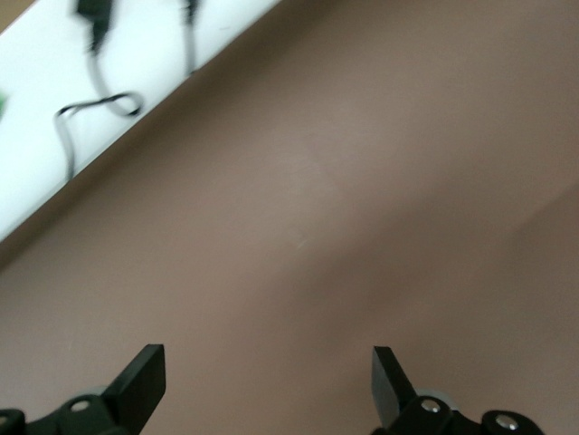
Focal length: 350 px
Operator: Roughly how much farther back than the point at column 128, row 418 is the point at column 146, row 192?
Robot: Approx. 31.8 cm
